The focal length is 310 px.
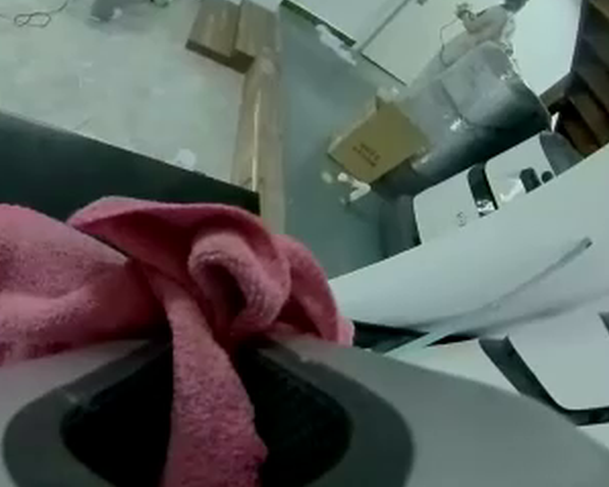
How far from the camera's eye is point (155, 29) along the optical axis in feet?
5.822

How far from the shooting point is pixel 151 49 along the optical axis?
1.683 m

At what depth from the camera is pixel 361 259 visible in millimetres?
1780

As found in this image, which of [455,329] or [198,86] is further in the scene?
[198,86]

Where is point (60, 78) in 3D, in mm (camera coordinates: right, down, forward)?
(-1340, -911, 1198)

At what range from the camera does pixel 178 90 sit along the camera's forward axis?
67.07 inches

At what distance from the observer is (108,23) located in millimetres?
1518

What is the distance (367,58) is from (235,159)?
2496mm

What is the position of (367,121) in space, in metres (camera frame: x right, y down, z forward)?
(0.387, -0.683, 1.730)

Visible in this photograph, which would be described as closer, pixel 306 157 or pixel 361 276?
pixel 361 276

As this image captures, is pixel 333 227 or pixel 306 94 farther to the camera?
pixel 306 94

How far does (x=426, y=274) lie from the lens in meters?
1.020

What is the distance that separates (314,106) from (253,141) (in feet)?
2.474

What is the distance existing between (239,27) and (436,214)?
6.752 feet

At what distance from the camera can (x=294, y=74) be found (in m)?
2.171

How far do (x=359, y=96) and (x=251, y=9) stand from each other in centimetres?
133.3

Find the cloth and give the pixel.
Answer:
(111,274)

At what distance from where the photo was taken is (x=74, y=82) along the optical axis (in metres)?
1.252
